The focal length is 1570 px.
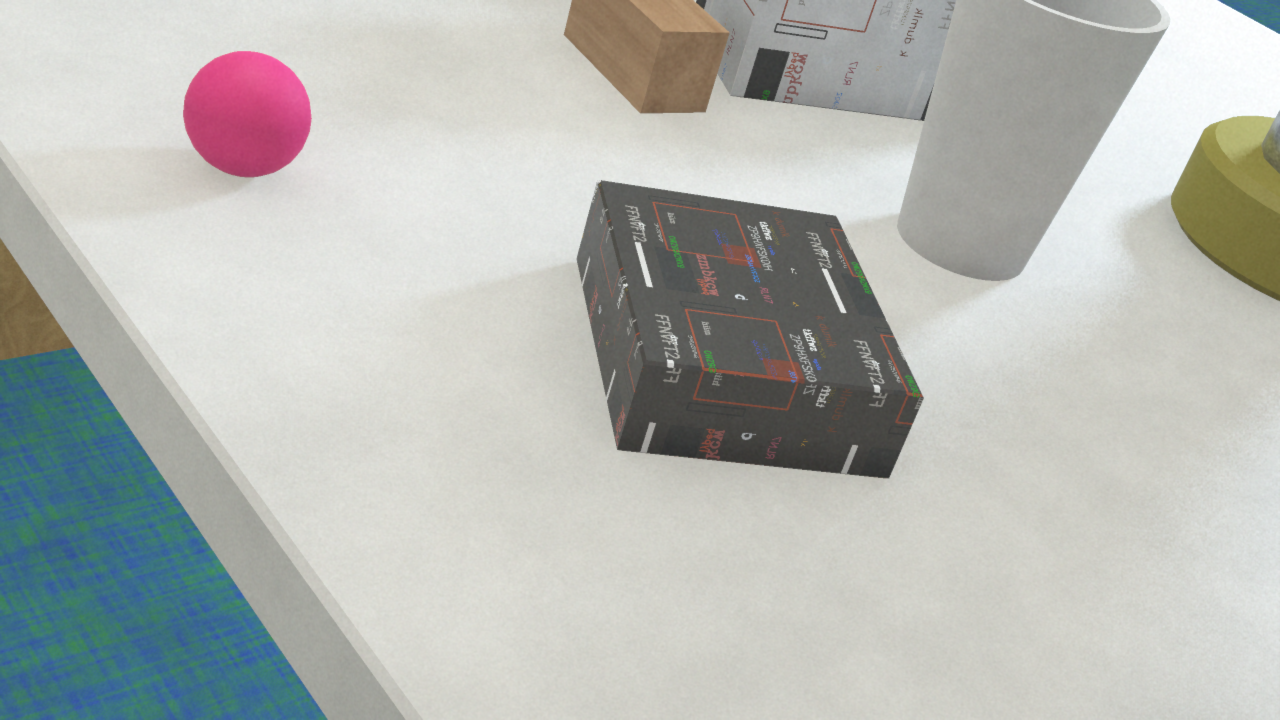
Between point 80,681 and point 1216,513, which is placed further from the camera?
point 80,681

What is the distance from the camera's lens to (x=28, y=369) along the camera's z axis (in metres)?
1.361

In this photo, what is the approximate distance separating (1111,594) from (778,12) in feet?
0.895

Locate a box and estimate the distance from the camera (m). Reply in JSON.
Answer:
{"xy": [740, 334], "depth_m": 0.408}

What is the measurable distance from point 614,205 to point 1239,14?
56.4 centimetres

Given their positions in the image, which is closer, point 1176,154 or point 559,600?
point 559,600

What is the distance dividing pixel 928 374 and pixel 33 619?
34.11 inches

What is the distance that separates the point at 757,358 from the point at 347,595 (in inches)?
4.85

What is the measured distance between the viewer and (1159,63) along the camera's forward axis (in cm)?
76.7

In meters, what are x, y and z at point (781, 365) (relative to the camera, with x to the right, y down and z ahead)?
(0.036, 0.001, 0.400)

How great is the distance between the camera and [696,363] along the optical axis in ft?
1.283

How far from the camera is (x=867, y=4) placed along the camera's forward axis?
0.594 meters

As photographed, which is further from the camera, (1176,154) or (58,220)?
(1176,154)

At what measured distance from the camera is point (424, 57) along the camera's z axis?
1.854ft

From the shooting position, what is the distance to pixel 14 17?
1.681ft

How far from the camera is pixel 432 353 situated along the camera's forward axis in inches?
16.41

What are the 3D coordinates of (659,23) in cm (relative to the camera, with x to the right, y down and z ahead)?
(0.7, -12.0, 55.9)

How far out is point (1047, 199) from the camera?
0.514 meters
